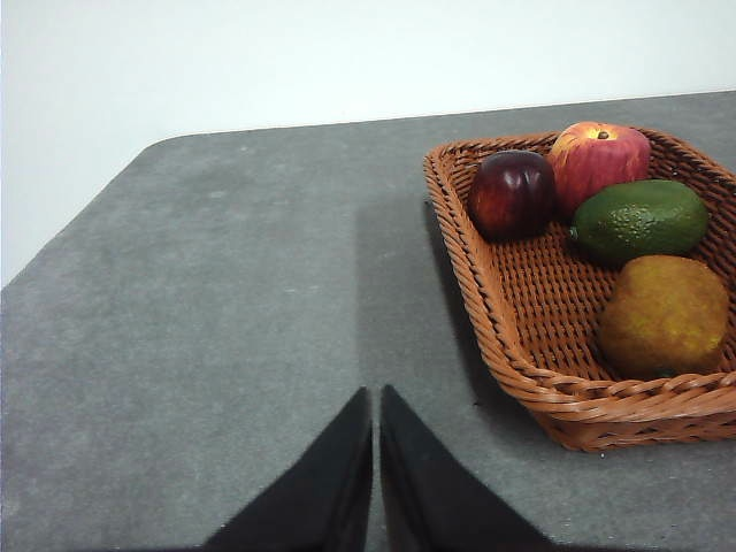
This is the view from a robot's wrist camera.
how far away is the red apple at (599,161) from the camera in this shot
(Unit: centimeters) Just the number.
35.7
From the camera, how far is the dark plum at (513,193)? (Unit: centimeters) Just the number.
35.4
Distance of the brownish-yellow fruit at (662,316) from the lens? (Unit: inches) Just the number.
9.5
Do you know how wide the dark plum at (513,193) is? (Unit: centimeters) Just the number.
6.0
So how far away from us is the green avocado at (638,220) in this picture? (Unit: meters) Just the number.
0.318
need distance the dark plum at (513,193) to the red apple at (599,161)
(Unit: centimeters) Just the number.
6.3
